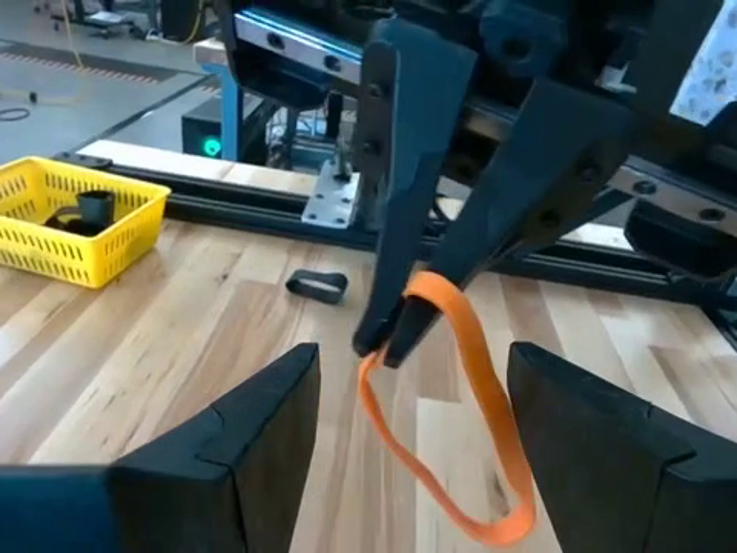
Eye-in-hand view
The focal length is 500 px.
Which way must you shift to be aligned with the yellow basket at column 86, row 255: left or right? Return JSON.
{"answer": "left"}
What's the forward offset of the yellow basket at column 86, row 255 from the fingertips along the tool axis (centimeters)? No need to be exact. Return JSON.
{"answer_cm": 27}
